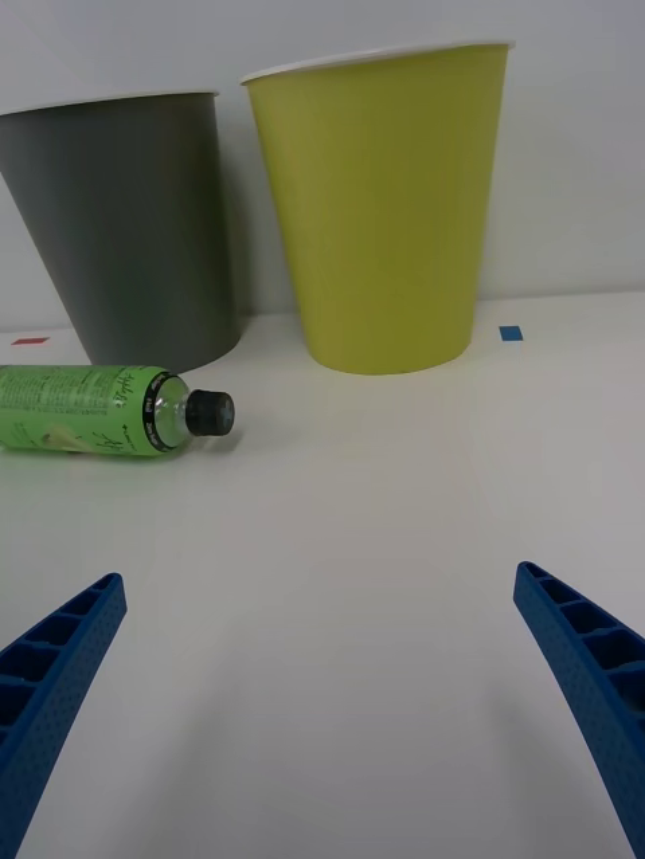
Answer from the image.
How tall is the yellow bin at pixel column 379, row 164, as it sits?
about 22.4 centimeters
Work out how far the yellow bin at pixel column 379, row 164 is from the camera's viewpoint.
about 35.6 centimeters
